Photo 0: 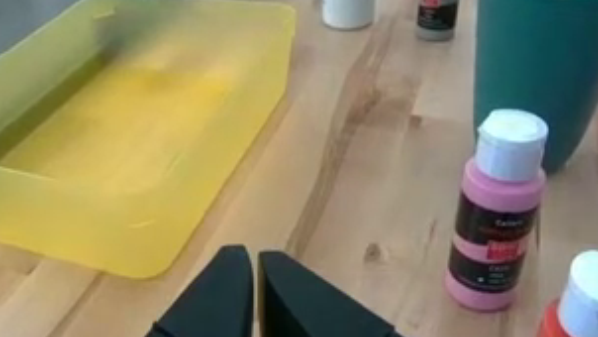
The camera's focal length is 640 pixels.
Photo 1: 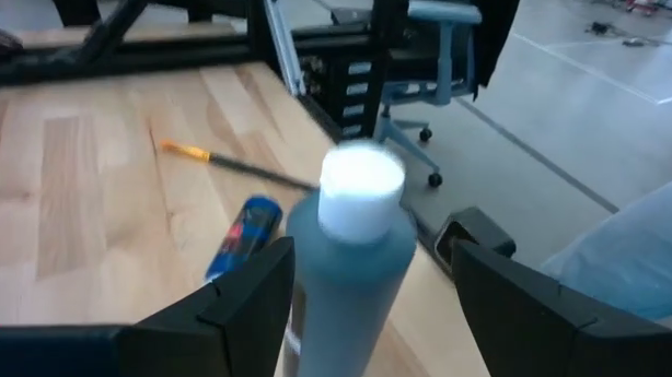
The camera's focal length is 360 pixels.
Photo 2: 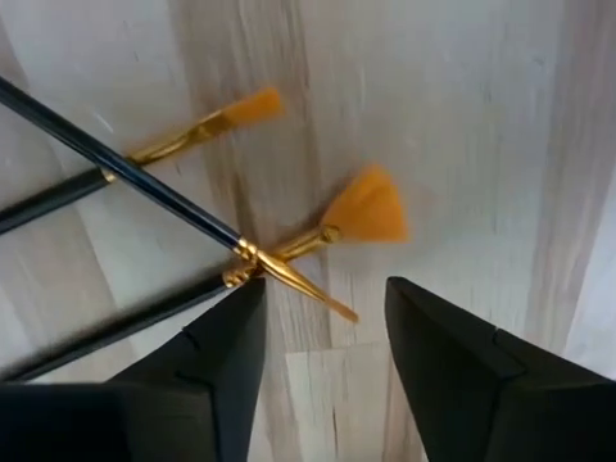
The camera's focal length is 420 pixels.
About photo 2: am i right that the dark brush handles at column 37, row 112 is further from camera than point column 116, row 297 no
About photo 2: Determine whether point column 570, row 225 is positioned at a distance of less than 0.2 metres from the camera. yes
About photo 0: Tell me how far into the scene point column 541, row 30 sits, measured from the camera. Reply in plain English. The depth of point column 541, row 30 is 0.37 metres.
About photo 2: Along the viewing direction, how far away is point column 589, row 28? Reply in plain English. Point column 589, row 28 lies at roughly 0.09 metres from the camera.
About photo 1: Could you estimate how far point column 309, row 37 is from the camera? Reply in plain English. Relative to the camera, point column 309, row 37 sits at a depth of 0.60 metres.
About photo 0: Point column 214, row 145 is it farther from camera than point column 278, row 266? yes
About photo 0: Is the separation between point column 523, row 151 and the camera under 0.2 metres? no
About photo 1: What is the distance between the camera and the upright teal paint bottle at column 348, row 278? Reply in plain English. Looking through the camera, the upright teal paint bottle at column 348, row 278 is about 0.12 metres away.
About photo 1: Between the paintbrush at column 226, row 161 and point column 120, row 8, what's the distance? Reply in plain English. The distance from the paintbrush at column 226, row 161 to point column 120, row 8 is 0.25 metres.
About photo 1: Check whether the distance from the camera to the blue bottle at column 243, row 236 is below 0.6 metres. yes
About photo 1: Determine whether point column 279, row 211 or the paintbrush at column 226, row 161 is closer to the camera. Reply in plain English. Between point column 279, row 211 and the paintbrush at column 226, row 161, the one closer to the camera is point column 279, row 211.
